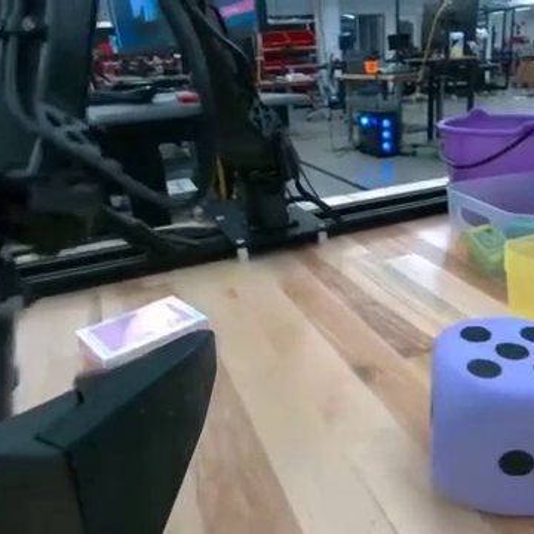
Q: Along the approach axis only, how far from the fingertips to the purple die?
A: 3.5 inches more.
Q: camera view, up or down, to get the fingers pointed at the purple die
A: Direction: down.
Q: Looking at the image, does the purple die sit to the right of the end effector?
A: yes
